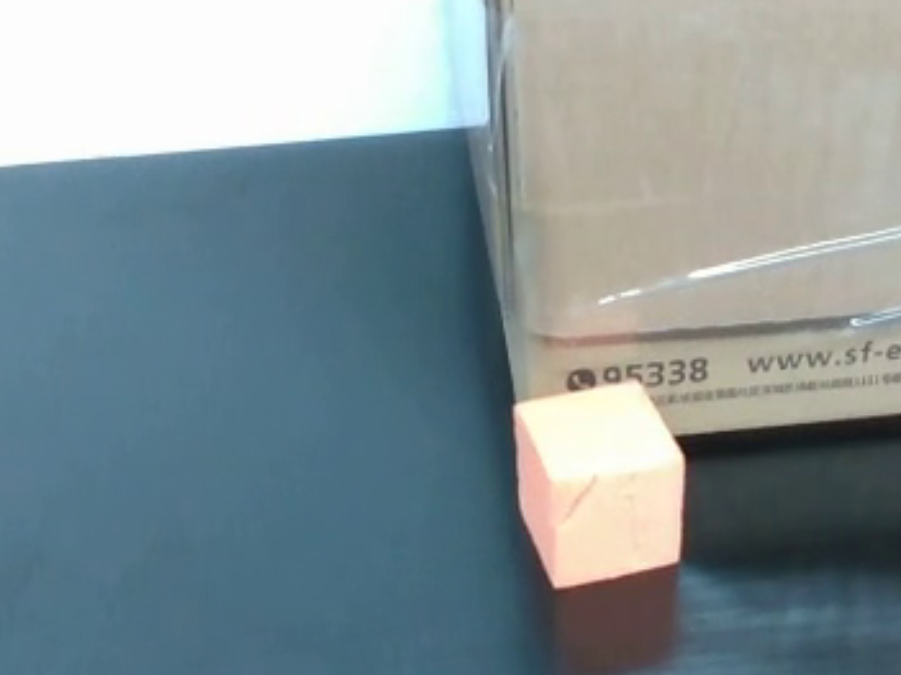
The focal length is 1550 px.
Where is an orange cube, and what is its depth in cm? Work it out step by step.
Position in the image: (601, 483)
Endpoints: (583, 391), (621, 578)
Span in the image = sqrt((621 - 583)**2 + (578 - 391)**2) = 191 px
Actual span ~ 5.0 cm
Depth = focal length * actual span / span in the image = 1550 * 5.0 / 191 = 40.6 cm
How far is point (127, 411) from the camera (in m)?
0.475
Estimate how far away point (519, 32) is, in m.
0.351
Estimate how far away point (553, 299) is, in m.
0.400
